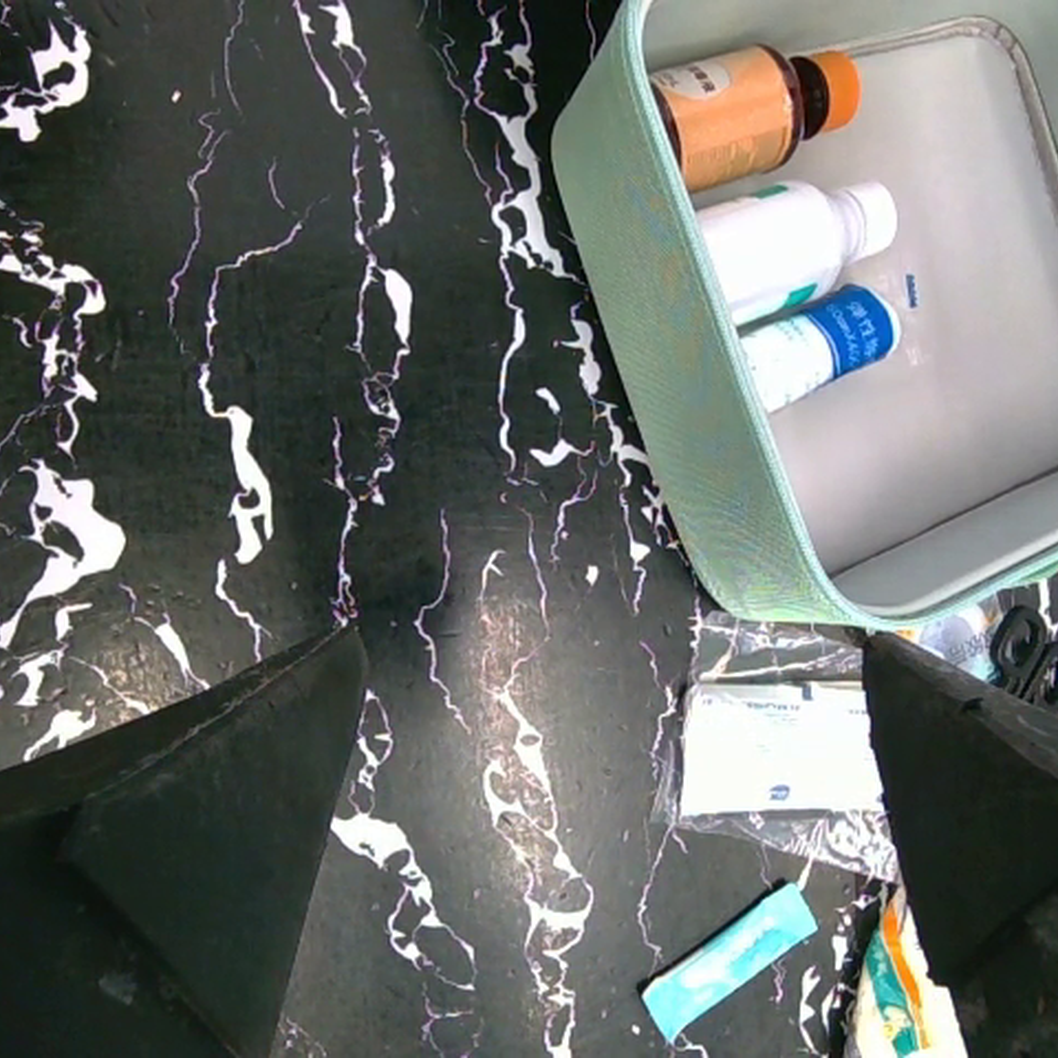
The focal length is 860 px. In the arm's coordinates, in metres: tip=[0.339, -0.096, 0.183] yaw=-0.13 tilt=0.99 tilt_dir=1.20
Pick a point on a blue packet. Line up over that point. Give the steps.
Blue packet: at (779, 924)
Where the gripper would land: (448, 623)
Offset right in the image ≈ 0.136 m
Offset up in the image ≈ -0.121 m
Image right, in the arm's axes = (cos(yaw), sin(yaw)) = (cos(-0.13), sin(-0.13)) = (0.992, -0.130)
Image up, in the arm's axes = (-sin(yaw), cos(yaw)) = (0.130, 0.992)
Move = offset right × image right + offset up × image up = 0.136 × (0.992, -0.130) + (-0.121) × (0.130, 0.992) = (0.119, -0.138) m
New position = tip + move = (0.339, -0.096) + (0.119, -0.138) = (0.458, -0.234) m
Length of the move = √(0.119² + (-0.138)²) = 0.182 m
Lined up to begin with (within 0.02 m)? 0.182 ≥ 0.02, so no
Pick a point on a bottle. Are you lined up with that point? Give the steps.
Bottle: at (739, 109)
Where the gripper would land: (448, 623)
Offset right in the image ≈ 0.087 m
Offset up in the image ≈ 0.181 m
Image right, in the arm's axes = (cos(yaw), sin(yaw)) = (cos(-0.13), sin(-0.13)) = (0.992, -0.130)
Image up, in the arm's axes = (-sin(yaw), cos(yaw)) = (0.130, 0.992)
Move = offset right × image right + offset up × image up = 0.087 × (0.992, -0.130) + 0.181 × (0.130, 0.992) = (0.110, 0.168) m
New position = tip + move = (0.339, -0.096) + (0.110, 0.168) = (0.449, 0.072) m
Length of the move = √(0.110² + 0.168²) = 0.201 m
Lined up (within 0.02 m)? 0.201 ≥ 0.02, so no
